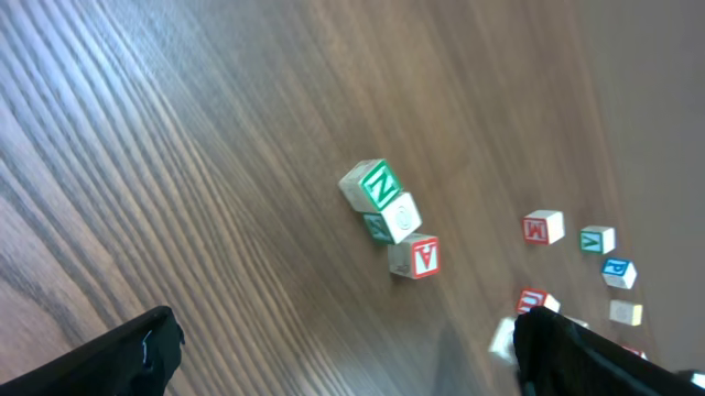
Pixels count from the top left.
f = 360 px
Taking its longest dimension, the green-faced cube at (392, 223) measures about 1.7 inches.
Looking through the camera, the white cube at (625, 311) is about 20.6 inches away.
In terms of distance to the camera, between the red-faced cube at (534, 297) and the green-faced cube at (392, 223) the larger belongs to the red-faced cube.
